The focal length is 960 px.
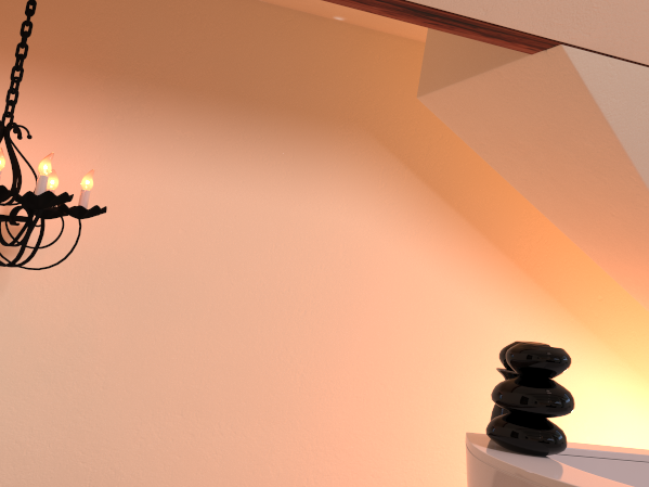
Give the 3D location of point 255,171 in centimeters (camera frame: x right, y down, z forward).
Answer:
(-24, -25, 336)

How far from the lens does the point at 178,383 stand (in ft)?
10.7

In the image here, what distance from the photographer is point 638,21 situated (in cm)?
218

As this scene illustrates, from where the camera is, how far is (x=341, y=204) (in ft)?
11.4

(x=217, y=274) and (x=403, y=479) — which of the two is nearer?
(x=217, y=274)

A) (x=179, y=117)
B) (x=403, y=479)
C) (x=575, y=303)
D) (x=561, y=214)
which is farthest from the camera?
(x=575, y=303)

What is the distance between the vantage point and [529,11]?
214cm

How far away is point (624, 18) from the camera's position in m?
2.17

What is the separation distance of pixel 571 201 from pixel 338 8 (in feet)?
3.59

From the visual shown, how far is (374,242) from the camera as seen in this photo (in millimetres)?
3501

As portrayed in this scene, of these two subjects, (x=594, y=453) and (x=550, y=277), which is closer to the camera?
(x=594, y=453)

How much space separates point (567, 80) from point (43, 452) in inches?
78.7

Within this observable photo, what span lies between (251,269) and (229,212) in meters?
0.21

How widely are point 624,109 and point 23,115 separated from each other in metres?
1.87

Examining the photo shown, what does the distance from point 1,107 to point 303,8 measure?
109 centimetres

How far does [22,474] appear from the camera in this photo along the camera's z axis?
3.09 m

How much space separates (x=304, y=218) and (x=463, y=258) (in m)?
0.65

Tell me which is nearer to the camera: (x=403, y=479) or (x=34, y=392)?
(x=34, y=392)

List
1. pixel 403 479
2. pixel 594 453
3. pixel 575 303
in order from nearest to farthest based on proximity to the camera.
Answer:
pixel 594 453 < pixel 403 479 < pixel 575 303

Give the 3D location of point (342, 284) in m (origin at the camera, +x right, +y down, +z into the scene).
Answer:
(0.07, 0.15, 3.46)

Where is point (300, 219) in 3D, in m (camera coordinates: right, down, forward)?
(-0.08, -0.08, 3.41)

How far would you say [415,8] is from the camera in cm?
213

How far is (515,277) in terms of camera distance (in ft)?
12.1
